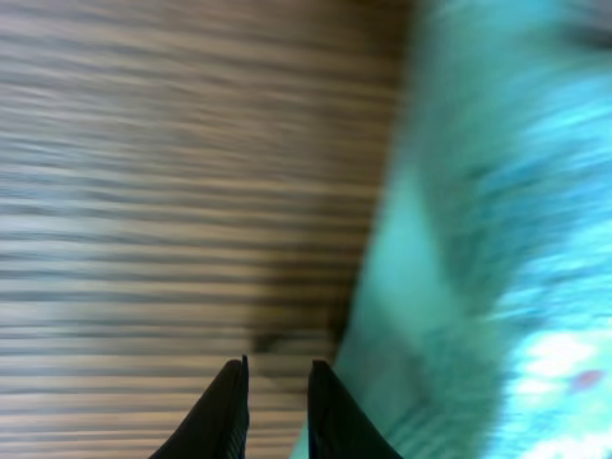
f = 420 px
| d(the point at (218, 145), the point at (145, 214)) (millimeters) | 20 |
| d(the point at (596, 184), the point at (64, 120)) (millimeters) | 90 |
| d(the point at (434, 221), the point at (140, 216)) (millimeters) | 56 |
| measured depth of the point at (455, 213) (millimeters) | 79 |
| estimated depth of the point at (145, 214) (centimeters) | 7.7 |
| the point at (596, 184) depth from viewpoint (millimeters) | 74 |
